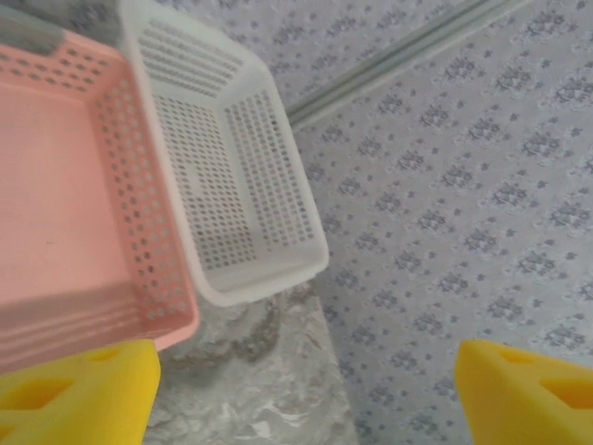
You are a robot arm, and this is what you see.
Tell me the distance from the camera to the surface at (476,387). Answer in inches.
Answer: 3.3 inches
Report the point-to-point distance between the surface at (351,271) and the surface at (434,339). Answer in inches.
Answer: 7.7 inches
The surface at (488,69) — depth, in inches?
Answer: 23.5 inches
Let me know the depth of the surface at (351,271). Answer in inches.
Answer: 28.7 inches
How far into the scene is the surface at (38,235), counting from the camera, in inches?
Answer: 12.9 inches
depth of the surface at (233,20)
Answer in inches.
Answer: 19.3 inches
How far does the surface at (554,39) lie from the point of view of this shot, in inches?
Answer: 21.6 inches
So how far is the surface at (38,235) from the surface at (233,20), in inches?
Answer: 14.2 inches
